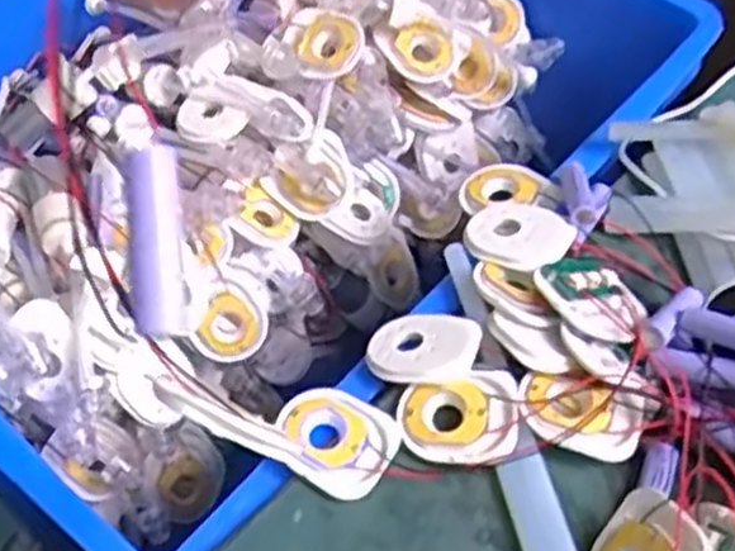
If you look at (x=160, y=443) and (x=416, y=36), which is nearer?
(x=160, y=443)

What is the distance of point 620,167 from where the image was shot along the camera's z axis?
0.610 m

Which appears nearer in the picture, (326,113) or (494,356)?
(494,356)

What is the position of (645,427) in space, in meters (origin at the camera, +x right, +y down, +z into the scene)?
(0.132, 0.072, 0.474)

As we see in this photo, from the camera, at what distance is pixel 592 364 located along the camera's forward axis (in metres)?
0.484

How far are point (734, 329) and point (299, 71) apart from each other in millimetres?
315

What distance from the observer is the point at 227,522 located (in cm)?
47.2

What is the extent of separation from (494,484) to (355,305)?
0.268 meters

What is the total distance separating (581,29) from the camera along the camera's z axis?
77.2 centimetres

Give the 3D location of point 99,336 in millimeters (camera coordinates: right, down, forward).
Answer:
(-157, 36, 560)

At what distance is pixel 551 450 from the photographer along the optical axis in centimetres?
47.8

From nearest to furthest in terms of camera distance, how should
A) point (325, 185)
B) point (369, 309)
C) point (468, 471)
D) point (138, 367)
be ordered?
point (468, 471), point (138, 367), point (325, 185), point (369, 309)

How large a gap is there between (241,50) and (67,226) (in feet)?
0.569

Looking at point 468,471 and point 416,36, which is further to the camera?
point 416,36

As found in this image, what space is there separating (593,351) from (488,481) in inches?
3.27

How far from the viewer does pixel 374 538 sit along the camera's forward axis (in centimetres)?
46.0

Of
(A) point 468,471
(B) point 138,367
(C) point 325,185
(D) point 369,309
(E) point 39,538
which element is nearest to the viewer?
(A) point 468,471

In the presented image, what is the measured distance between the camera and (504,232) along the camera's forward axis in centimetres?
55.7

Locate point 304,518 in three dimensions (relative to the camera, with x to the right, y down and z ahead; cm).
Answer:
(-3.0, 11.5, 46.2)

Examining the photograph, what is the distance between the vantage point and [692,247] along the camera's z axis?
54.2 centimetres

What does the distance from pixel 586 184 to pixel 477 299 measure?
0.106m

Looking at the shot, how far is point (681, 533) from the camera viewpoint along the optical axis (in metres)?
0.419

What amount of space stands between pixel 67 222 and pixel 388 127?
9.21 inches
